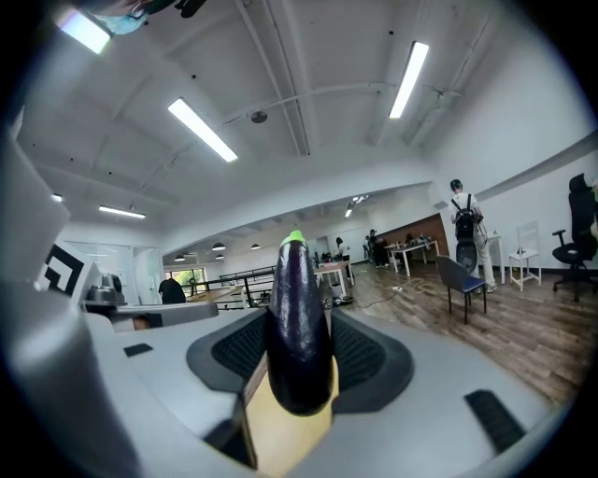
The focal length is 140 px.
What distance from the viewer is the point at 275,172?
3281 mm

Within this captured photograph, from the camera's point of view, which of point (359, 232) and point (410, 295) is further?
point (359, 232)

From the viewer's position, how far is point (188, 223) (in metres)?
3.649

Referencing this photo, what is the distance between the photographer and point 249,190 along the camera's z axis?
3353 millimetres

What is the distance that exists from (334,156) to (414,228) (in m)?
3.847

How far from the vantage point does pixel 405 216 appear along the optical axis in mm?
4532

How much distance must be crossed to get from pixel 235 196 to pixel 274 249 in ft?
11.051

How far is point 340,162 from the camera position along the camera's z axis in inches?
120.20

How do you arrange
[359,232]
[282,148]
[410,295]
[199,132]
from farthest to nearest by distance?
[359,232], [282,148], [410,295], [199,132]

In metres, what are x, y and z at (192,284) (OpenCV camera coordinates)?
(-2.911, 1.212, 3.099)

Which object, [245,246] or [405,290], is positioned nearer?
[405,290]

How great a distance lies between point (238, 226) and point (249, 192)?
2.923 feet

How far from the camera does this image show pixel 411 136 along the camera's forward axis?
2501 mm

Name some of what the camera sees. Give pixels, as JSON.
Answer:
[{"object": "eggplant", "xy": [297, 308]}]

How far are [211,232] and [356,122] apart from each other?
175.44 inches

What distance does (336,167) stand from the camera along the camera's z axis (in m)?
3.056

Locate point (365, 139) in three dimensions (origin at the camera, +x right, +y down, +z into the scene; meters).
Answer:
(1.631, -2.521, 2.949)

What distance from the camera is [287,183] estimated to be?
3.209 m
